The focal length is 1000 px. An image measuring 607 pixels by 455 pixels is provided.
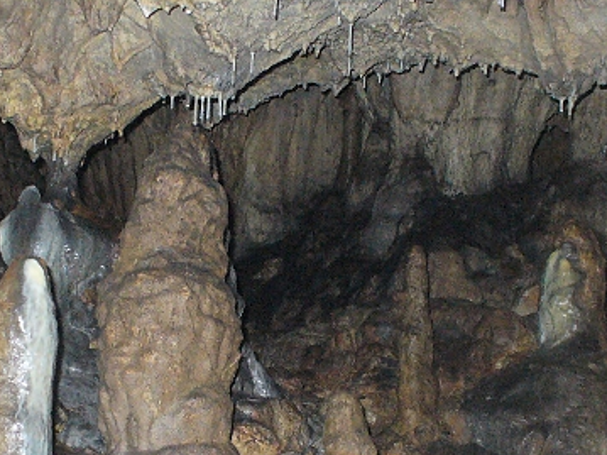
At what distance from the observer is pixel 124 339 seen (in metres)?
7.85

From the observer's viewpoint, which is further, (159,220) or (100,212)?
(100,212)

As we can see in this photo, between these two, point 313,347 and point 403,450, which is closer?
point 403,450

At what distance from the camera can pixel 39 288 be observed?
5.85 meters

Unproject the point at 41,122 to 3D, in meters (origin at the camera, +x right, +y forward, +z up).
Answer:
(-2.61, 9.91, 1.04)

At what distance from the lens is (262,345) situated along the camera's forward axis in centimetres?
1252

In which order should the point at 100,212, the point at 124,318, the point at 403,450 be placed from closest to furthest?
1. the point at 124,318
2. the point at 403,450
3. the point at 100,212

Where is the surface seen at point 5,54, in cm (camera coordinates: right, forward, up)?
(-268, 902, 154)

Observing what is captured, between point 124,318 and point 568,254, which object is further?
point 568,254

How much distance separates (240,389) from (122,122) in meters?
3.06

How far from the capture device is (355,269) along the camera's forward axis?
13.7m

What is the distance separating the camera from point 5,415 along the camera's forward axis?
570cm

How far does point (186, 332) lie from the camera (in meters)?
7.87

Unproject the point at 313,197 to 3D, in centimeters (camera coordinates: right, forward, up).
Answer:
(15, 1618, 47)

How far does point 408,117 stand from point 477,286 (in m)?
3.26

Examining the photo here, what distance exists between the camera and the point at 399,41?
36.0ft

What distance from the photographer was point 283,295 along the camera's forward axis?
13.8 meters

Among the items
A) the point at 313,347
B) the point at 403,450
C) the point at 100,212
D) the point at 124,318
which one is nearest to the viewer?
the point at 124,318

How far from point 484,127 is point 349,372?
4.75m

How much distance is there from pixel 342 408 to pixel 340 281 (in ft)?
21.0

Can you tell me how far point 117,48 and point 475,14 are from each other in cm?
362

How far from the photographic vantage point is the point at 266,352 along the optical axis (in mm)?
12390

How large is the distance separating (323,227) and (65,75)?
642cm
